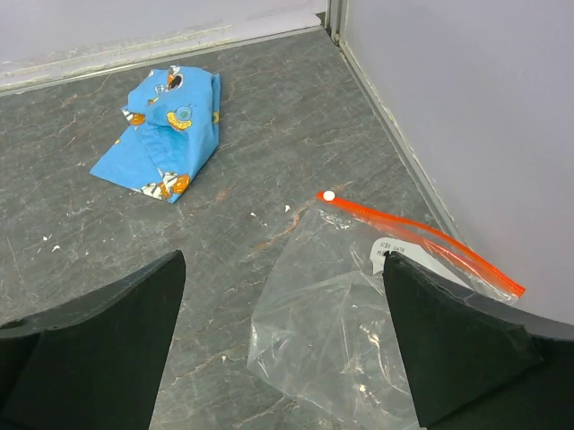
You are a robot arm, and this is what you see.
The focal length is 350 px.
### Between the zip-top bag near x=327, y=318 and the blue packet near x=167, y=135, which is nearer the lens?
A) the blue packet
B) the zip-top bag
B

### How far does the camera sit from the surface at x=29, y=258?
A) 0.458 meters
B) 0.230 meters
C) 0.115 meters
A

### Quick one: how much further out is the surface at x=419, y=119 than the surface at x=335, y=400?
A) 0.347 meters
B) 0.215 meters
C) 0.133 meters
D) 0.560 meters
C

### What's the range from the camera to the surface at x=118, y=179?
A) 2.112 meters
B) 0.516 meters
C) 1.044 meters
B

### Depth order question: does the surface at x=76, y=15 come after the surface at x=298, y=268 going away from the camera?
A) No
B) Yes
B

